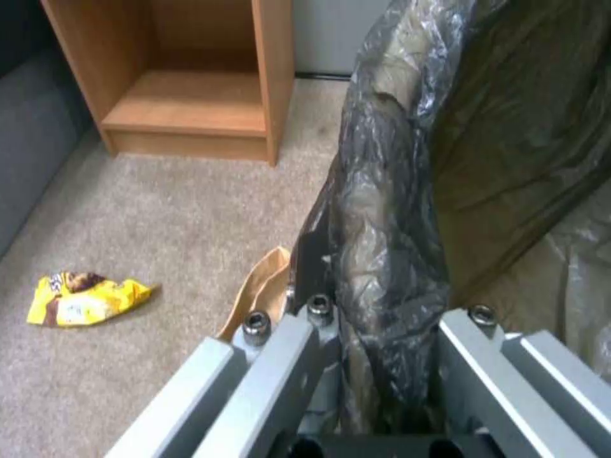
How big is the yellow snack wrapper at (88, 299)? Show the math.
True size ≈ 16.7 cm
Opposite edges: (34, 299), (146, 299)
Size in the image = 146 - 34 = 112 px
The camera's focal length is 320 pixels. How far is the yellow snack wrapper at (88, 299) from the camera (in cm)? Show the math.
Depth = focal length * true size / size in the image = 320 * 16.7 / 112 = 47.7 cm
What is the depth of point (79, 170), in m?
0.69
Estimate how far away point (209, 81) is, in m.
0.76
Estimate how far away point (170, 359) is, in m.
0.45
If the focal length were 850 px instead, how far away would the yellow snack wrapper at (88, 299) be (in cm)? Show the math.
Depth = focal length * true size / size in the image = 850 * 16.7 / 112 = 126.7 cm
